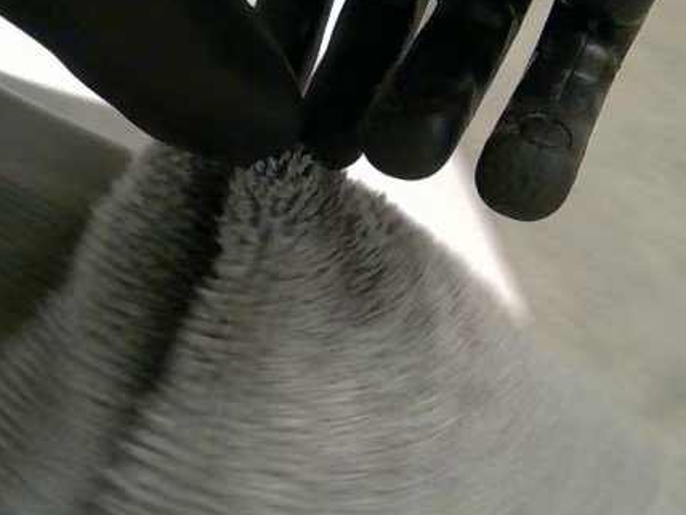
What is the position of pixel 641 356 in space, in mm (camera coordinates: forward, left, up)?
(618, -286, -95)

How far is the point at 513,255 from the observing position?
2.361ft

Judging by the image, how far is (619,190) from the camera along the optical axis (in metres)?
0.669

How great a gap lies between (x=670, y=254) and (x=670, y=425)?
0.530 feet

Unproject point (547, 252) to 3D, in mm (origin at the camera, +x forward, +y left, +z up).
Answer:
(698, -223, 6)

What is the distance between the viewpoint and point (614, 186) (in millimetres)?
673

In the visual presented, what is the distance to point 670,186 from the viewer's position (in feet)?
2.099

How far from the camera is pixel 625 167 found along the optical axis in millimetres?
671

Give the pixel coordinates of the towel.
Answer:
[298,401]

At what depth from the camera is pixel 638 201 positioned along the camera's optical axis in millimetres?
655

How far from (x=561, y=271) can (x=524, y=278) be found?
41 millimetres

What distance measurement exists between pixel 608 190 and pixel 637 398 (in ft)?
0.705

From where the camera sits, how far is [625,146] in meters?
0.677

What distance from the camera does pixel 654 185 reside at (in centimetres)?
65.0
